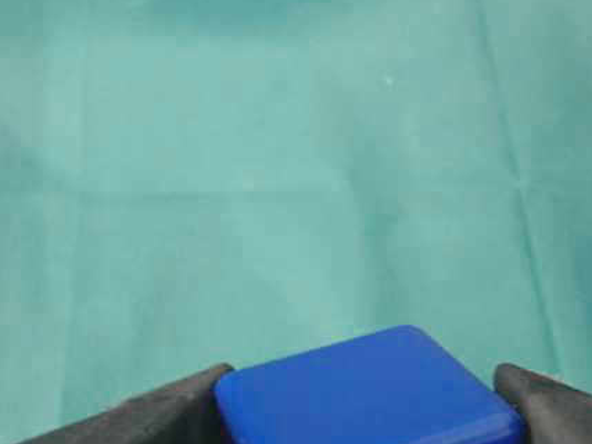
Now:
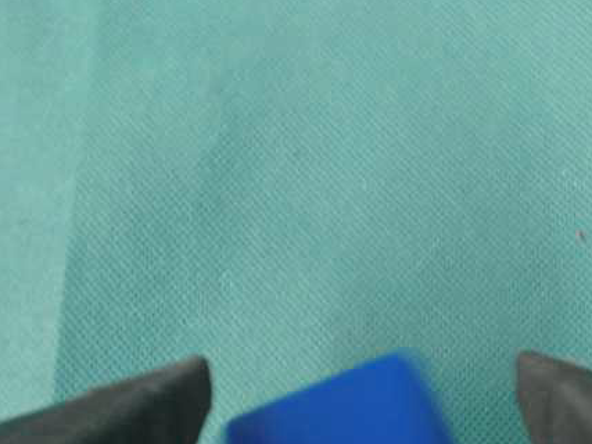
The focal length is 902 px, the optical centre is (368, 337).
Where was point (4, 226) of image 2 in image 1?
[2, 300]
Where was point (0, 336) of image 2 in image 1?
[4, 357]
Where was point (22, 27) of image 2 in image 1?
[4, 195]
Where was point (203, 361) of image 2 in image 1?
on the gripper
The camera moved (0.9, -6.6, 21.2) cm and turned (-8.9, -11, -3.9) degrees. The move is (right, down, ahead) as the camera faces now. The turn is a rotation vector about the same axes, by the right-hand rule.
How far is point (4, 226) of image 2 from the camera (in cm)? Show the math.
Same point in image 1: (2, 300)
Lens distortion: small
Corrected for the turn = (2, 300) rotated by (8.9, 11, 3.9) degrees = (194, 145)
Shift in x = 194 - 4 = 190 px
Pixels from centre = 194 - 368 = -174 px
Depth = (focal length · move right - pixels from centre · move ahead) / shift = (902 · 0.9 - (-174) · 21.2) / 190 = (811.8 - (-3688.8)) / 190 = 4500.6 / 190 = 23.7 cm
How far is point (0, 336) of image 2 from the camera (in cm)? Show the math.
Same point in image 1: (4, 357)
Lens distortion: small
Corrected for the turn = (4, 357) rotated by (8.9, 11, 3.9) degrees = (195, 201)
Shift in x = 195 - 0 = 195 px
Pixels from centre = 195 - 368 = -173 px
Depth = (focal length · move right - pixels from centre · move ahead) / shift = (902 · 0.9 - (-173) · 21.2) / 195 = (811.8 - (-3667.6)) / 195 = 4479.4 / 195 = 23.0 cm
